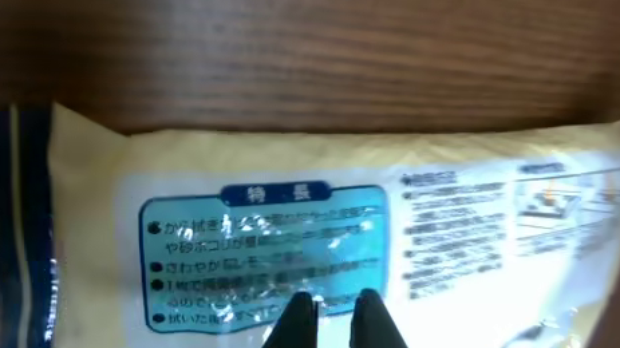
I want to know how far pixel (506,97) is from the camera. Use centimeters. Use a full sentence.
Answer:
The range from the camera to pixel (506,97) is 16.4 cm.
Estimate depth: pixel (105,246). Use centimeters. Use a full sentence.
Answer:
The distance from the camera to pixel (105,246) is 11.0 cm.
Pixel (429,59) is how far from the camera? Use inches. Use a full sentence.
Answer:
The distance from the camera to pixel (429,59) is 5.7 in.
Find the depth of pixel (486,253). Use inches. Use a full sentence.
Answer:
Measured from the camera, pixel (486,253) is 6.2 in away.
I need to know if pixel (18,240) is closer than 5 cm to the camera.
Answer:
no
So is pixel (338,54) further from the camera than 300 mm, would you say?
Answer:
no
